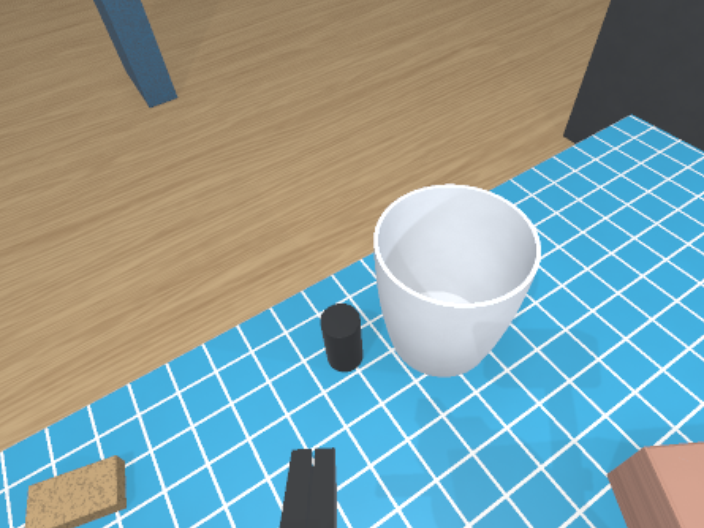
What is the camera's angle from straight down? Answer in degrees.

39

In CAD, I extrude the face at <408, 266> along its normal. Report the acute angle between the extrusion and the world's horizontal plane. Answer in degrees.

7

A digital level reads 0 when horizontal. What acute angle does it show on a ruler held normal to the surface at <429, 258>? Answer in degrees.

7

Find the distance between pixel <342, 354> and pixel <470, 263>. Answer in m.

0.112

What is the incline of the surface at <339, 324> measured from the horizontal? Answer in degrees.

0

